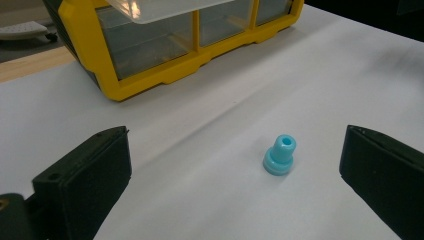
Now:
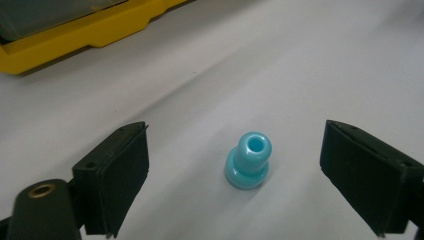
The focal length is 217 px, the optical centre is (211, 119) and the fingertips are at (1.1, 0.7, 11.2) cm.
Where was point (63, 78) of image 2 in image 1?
[146, 104]
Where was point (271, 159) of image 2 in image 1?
[294, 155]
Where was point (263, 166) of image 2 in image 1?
[290, 158]
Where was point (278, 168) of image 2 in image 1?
[299, 163]
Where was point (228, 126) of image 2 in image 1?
[262, 137]
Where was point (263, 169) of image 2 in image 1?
[290, 160]
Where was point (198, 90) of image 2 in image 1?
[238, 114]
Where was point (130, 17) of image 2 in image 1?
[189, 64]
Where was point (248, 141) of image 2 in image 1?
[282, 139]
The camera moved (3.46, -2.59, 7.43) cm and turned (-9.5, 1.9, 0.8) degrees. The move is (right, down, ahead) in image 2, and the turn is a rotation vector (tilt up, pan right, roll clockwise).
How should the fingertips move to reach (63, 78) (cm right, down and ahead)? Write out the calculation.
In image 1: (146, 104)
Lens distortion: small
With the camera's turn undone = (146, 104) rotated by (9.5, -1.9, -0.8) degrees = (136, 68)
Parallax in x = 136 − 63 = 73 px
Pixels from centre = 136 − 211 = -75 px
Depth = (focal length × move right − pixels from centre × move ahead) ÷ parallax = (217 × 3.46 − (-75) × 7.43) ÷ 73 = (750.82 − (-557.25)) ÷ 73 = 1308.07 ÷ 73 = 17.9 cm
Right of the camera = (x − centre x) × depth ÷ focal length = (63 − 211) × 17.9 ÷ 217 = -12.2 cm
Down from the camera = (y − centre y) × depth ÷ focal length = (78 − 119) × 17.9 ÷ 217 = -3.4 cm
Offset = (right, down, depth) − fingertips = (-12.2, -3.4, 17.9) − (1.1, 0.7, 11.2) = (-13.3, -4.1, 6.7) cm
Between the fingers? no
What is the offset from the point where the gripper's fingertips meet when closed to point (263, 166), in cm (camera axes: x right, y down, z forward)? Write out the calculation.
In image 1: (290, 158)
Lens distortion: small
With the camera's turn undone = (290, 158) rotated by (9.5, -1.9, -0.8) degrees = (281, 120)
Parallax in y = 120 − 166 = -46 px
Pixels from centre = 120 − 119 = 1 px
Depth = (focal length × move down − pixels from centre × move ahead) ÷ parallax = (217 × (-2.59) − 1 × 7.43) ÷ (-46) = (-562.03 − 7.43) ÷ (-46) = -569.46 ÷ (-46) = 12.4 cm
Right of the camera = (x − centre x) × depth ÷ focal length = (263 − 211) × 12.4 ÷ 217 = 3.0 cm
Down from the camera = (y − centre y) × depth ÷ focal length = (166 − 119) × 12.4 ÷ 217 = 2.7 cm
Offset = (right, down, depth) − fingertips = (3.0, 2.7, 12.4) − (1.1, 0.7, 11.2) = (1.9, 2.0, 1.2) cm
Between the fingers? no
